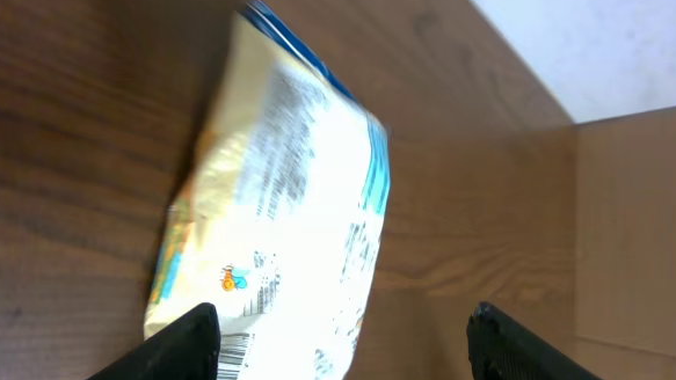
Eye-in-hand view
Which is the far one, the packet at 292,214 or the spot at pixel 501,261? spot at pixel 501,261
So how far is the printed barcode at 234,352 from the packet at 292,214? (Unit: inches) 2.8
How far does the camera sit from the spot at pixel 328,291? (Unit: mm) 208
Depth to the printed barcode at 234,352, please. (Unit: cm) 17.1
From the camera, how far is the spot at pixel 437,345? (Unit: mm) 364
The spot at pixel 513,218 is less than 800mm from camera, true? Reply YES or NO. YES
